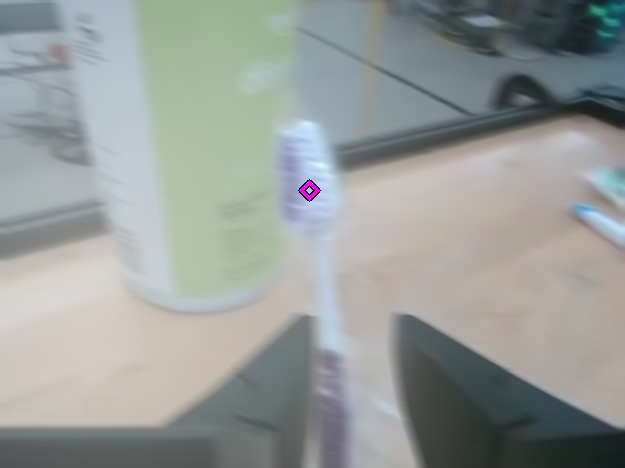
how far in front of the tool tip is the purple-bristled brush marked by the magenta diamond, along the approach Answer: 20 millimeters
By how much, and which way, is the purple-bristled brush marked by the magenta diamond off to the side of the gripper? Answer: 10 millimeters left
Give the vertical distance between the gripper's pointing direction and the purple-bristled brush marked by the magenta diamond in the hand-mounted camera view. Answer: 30 millimeters up
